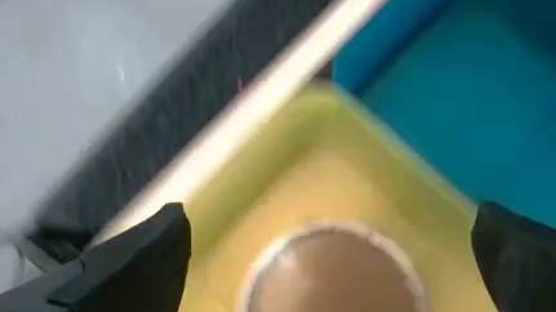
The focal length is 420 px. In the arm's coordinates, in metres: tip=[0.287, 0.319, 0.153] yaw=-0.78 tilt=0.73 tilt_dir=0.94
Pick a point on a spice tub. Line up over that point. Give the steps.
Spice tub: at (337, 302)
Spot straight below the gripper: (334, 238)
Error right in the image ≈ 0.001 m
Error up in the image ≈ -0.019 m
Image right, in the arm's axes = (cos(yaw), sin(yaw)) = (cos(-0.78), sin(-0.78)) = (0.711, -0.703)
Image up, in the arm's axes = (-sin(yaw), cos(yaw)) = (0.703, 0.711)
Move = error right × image right + error up × image up = 0.001 × (0.711, -0.703) + (-0.019) × (0.703, 0.711) = (-0.013, -0.014) m
Goal = tip + move = (0.287, 0.319) + (-0.013, -0.014) = (0.274, 0.305) m
Length of the move = √((-0.013)² + (-0.014)²) = 0.019 m
Lined up already (within 0.02 m)? 0.019 < 0.02, so yes
